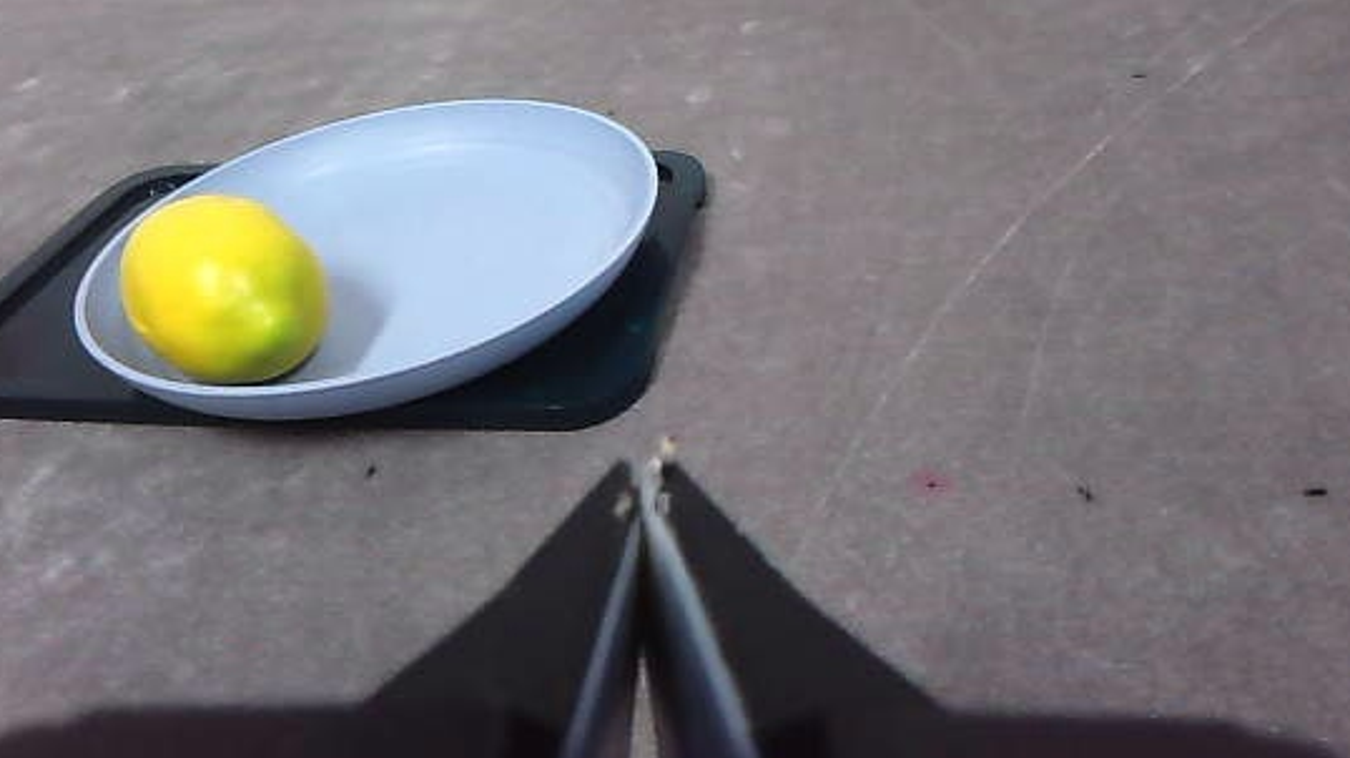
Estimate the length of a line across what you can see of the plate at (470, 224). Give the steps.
Actual size ~ 18.9 cm
Edge pixels: (92, 354), (654, 167)
Apparent size = sqrt((654 - 92)**2 + (354 - 167)**2) = 592 px
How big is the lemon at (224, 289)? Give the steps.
Actual size ~ 5.8 cm
Edge pixels: (224, 197), (224, 382)
Apparent size = 382 - 197 = 185 px
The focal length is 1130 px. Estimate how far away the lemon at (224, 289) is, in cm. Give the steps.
Depth = focal length * actual size / apparent size = 1130 * 5.8 / 185 = 35.4 cm
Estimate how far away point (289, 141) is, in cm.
46.6
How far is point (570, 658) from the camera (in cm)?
8.6
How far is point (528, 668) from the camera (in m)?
0.084
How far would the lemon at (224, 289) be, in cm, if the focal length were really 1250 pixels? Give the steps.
Depth = focal length * actual size / apparent size = 1250 * 5.8 / 185 = 39.2 cm
